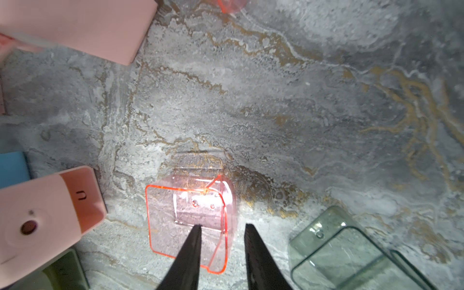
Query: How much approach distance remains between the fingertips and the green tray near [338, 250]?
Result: Around 1.1 cm to go.
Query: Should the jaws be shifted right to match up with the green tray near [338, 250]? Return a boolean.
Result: true
